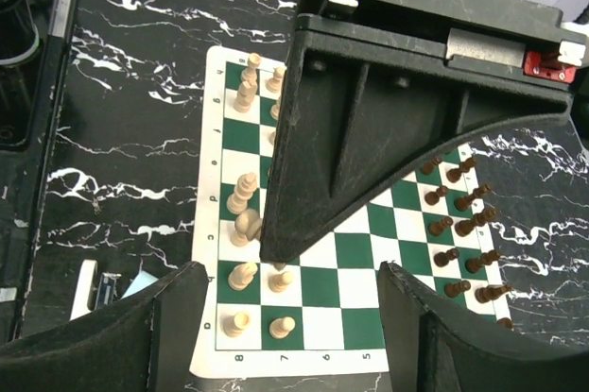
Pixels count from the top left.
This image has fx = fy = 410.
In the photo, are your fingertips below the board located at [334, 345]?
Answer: no
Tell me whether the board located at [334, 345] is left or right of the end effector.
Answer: right
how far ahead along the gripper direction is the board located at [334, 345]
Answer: 6.3 centimeters
